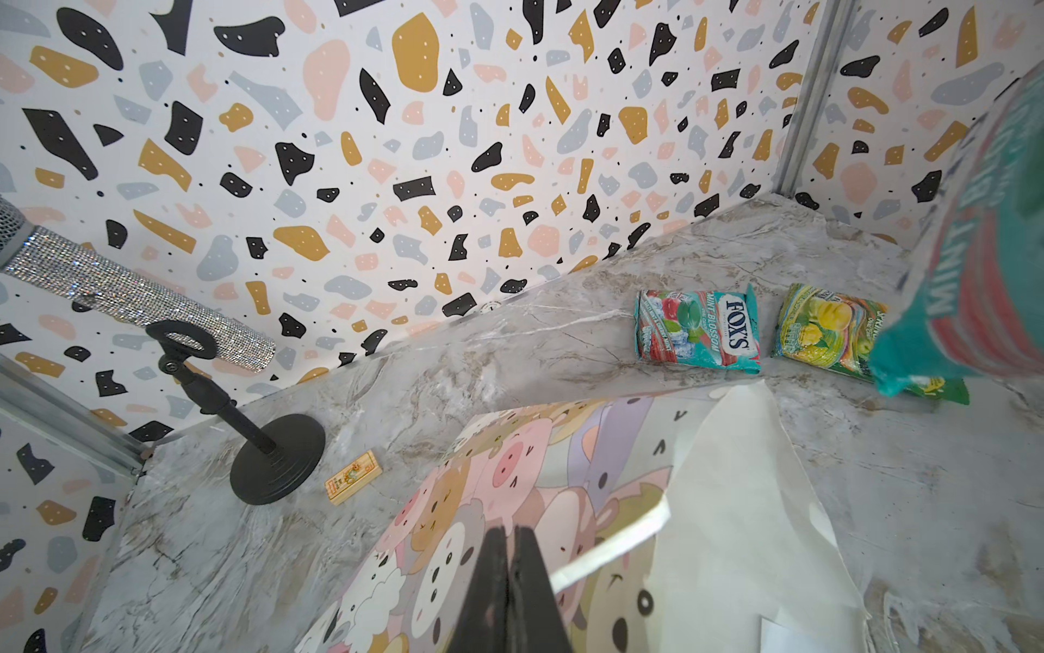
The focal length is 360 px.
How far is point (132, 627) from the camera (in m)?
0.371
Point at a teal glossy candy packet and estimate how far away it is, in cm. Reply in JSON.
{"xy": [697, 327], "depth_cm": 45.8}
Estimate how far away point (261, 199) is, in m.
0.434
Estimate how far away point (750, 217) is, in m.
0.646
